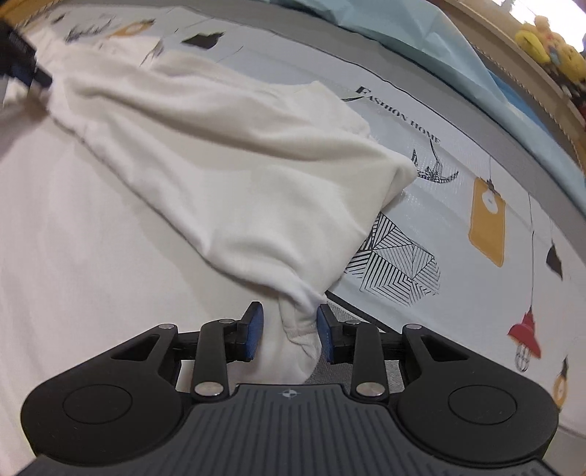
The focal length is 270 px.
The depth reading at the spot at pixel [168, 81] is 21 cm.
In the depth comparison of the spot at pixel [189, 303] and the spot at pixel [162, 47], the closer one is the spot at pixel [189, 303].
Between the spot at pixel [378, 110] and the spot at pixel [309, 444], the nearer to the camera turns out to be the spot at pixel [309, 444].
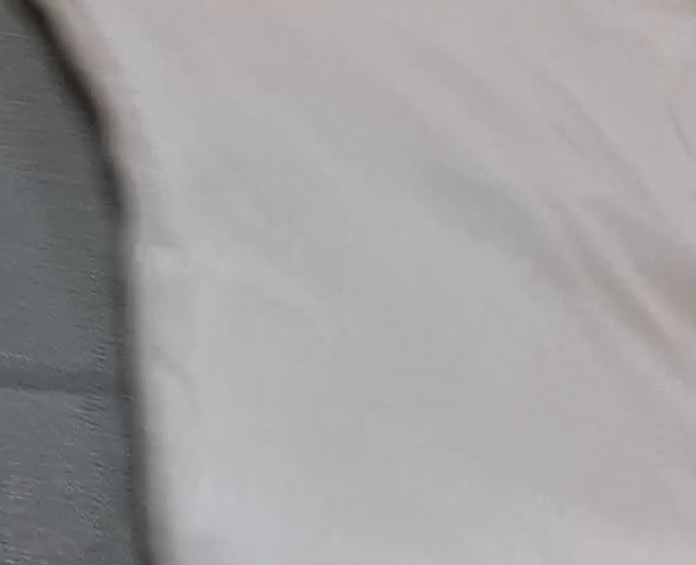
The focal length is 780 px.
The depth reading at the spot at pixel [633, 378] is 28 cm.
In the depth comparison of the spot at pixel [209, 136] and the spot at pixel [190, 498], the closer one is the spot at pixel [190, 498].
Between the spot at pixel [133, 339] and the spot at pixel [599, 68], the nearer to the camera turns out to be the spot at pixel [133, 339].
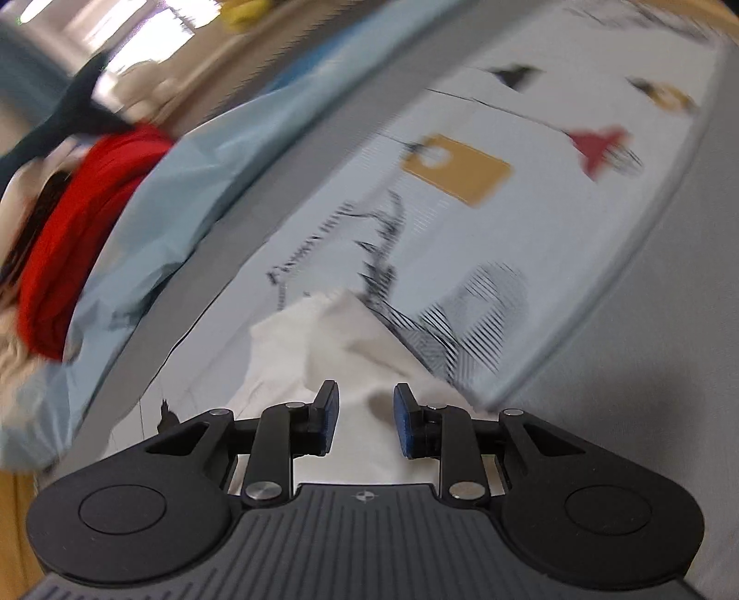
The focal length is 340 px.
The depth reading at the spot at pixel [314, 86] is 52 cm.
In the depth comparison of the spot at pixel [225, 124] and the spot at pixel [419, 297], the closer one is the spot at pixel [419, 297].
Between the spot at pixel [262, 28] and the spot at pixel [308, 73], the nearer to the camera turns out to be the spot at pixel [308, 73].
